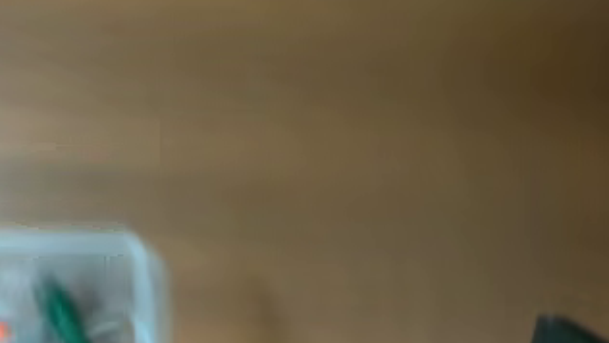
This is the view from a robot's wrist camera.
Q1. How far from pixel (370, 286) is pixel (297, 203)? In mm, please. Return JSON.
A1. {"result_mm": 76}

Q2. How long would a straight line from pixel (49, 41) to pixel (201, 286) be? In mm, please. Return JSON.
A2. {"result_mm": 243}

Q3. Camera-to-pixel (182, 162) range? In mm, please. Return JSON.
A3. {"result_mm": 466}

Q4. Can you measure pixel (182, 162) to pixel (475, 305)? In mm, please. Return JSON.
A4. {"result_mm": 228}

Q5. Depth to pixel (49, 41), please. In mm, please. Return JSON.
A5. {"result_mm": 498}

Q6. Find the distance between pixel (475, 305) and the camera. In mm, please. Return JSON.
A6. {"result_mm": 443}

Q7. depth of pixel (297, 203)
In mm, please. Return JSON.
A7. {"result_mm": 460}

